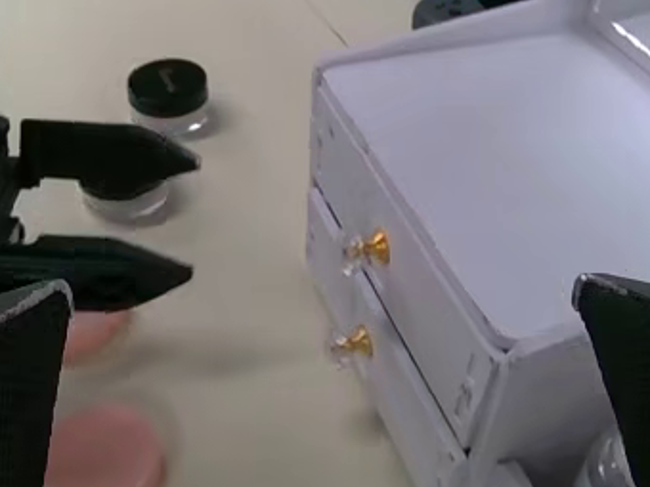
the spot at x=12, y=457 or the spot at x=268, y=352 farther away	the spot at x=268, y=352
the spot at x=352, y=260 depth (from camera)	29cm
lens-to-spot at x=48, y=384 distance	9cm
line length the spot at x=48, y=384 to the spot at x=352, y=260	21cm
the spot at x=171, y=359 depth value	35cm
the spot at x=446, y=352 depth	25cm
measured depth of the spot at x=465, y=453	26cm
